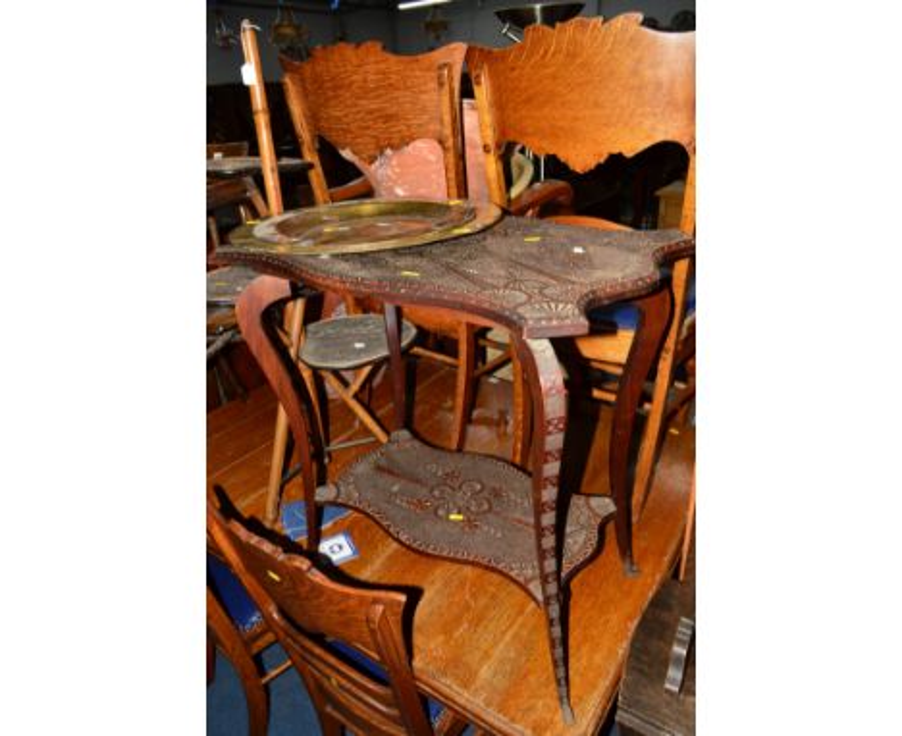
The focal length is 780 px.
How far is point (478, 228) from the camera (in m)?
1.148
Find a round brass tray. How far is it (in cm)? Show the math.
Position in the image: (365, 226)
Opposite edges: (232, 237), (500, 214)
Size in the image = √((500 − 232)² + (237 − 214)²) = 269 px
Actual size ≈ 41.4 cm
Depth = focal length × actual size / size in the image = 780 × 41.4 / 269 = 120.0 cm
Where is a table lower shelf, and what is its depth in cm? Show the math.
Position in the image: (463, 509)
Opposite edges: (344, 474), (594, 548)
Size in the image = √((594 − 344)² + (548 − 474)²) = 261 px
Actual size ≈ 47.3 cm
Depth = focal length × actual size / size in the image = 780 × 47.3 / 261 = 141.4 cm
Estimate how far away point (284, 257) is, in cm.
109.7
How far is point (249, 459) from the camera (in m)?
1.804
